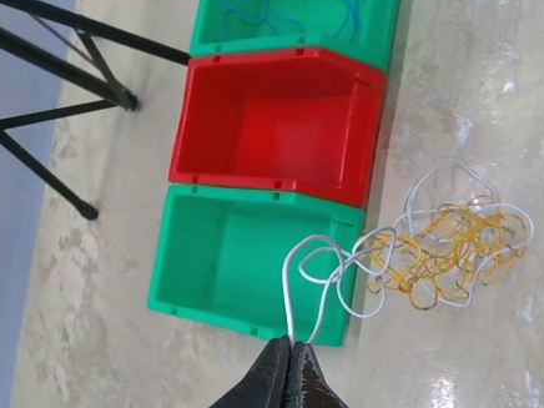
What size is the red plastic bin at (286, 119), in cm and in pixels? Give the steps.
True span ≈ 18.2 cm
Opposite edges: (183, 106), (378, 132)
Apparent span = √((378 − 183)² + (132 − 106)²) = 197 px
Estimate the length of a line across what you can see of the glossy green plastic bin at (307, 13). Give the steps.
True span ≈ 18.3 cm
Opposite edges: (200, 4), (396, 20)
Apparent span = √((396 − 200)² + (20 − 4)²) = 197 px
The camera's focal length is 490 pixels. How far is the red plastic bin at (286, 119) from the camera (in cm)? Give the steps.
Distance from the camera = focal length × true span ÷ apparent span = 490 × 18.2 ÷ 197 = 45.3 cm
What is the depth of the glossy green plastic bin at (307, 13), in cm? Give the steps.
Distance from the camera = focal length × true span ÷ apparent span = 490 × 18.3 ÷ 197 = 45.5 cm
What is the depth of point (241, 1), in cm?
48.7
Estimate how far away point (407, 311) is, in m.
0.421
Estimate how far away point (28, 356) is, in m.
0.654
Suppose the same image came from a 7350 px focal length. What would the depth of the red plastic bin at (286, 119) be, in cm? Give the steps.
Distance from the camera = focal length × true span ÷ apparent span = 7350 × 18.2 ÷ 197 = 679.0 cm
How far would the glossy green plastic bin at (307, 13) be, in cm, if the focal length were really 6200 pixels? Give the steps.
Distance from the camera = focal length × true span ÷ apparent span = 6200 × 18.3 ÷ 197 = 575.9 cm
